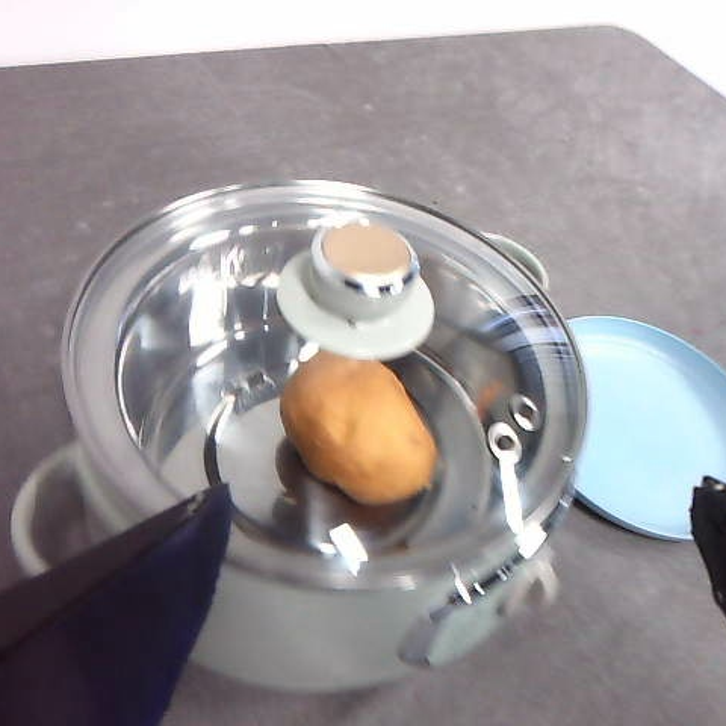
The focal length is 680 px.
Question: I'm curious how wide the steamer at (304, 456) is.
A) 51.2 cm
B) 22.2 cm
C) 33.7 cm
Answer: B

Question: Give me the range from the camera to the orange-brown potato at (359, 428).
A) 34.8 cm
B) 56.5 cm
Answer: A

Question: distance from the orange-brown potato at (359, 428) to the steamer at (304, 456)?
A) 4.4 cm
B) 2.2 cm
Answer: A

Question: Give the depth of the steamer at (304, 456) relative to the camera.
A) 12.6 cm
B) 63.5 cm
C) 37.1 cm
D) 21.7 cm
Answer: C

